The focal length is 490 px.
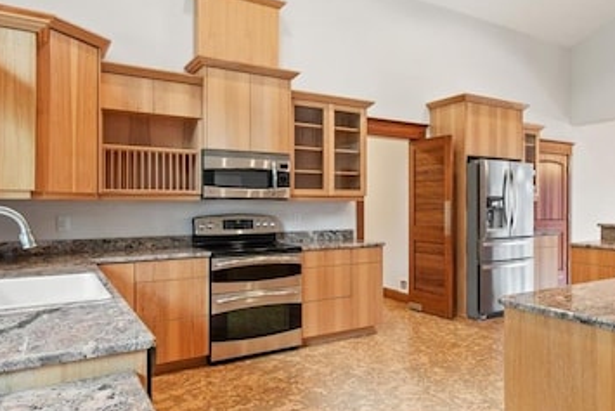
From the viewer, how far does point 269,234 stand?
14.8ft

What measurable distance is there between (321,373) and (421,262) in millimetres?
2163

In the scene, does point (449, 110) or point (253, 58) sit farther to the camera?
point (449, 110)

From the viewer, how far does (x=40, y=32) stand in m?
3.25

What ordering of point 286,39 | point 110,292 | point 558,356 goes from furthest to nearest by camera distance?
point 286,39, point 110,292, point 558,356

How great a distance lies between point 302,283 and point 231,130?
4.48ft

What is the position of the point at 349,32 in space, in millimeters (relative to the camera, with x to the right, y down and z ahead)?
(437, -1774, 4928)

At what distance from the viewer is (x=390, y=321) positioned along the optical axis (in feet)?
16.6

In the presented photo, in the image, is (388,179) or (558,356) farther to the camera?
(388,179)

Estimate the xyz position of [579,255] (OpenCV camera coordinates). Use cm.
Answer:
(212, 40, 357)

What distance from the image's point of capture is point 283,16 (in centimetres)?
465

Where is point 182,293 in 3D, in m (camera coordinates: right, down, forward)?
(-0.84, 0.61, 3.81)

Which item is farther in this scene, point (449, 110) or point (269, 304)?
point (449, 110)

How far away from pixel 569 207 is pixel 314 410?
5.07 meters

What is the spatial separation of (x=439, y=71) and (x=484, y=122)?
2.80 ft

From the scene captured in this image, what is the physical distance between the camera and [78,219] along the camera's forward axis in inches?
159

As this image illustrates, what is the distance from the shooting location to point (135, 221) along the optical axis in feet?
13.7

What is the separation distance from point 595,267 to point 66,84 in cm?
384

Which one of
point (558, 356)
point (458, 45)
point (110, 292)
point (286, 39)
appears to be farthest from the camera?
point (458, 45)

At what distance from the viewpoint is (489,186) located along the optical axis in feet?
16.2

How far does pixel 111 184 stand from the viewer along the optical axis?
386 centimetres

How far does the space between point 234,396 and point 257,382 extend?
24 centimetres

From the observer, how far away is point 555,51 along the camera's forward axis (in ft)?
20.8
